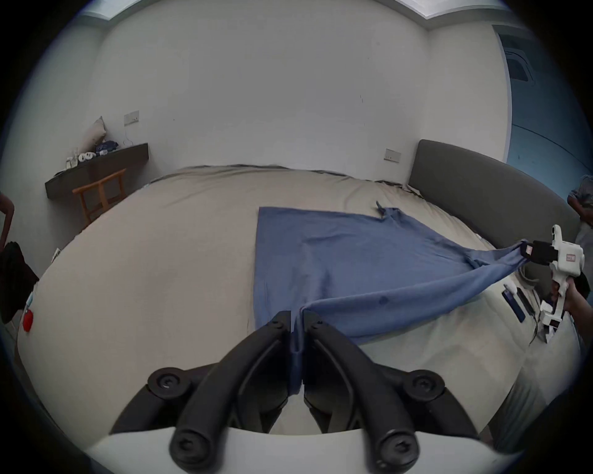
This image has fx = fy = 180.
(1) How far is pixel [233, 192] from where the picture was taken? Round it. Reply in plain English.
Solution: About 68 centimeters.
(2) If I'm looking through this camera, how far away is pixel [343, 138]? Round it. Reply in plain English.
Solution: Approximately 117 centimeters.
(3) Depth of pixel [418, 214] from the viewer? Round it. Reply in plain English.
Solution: 76 centimeters, roughly.
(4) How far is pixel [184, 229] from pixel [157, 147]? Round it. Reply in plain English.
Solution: Close to 117 centimeters.
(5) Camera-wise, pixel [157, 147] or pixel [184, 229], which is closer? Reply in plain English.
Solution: Should be pixel [184, 229].
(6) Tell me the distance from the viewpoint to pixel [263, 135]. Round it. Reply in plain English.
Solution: 109 centimeters or so.
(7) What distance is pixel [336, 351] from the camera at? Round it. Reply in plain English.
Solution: The depth is 7 centimeters.
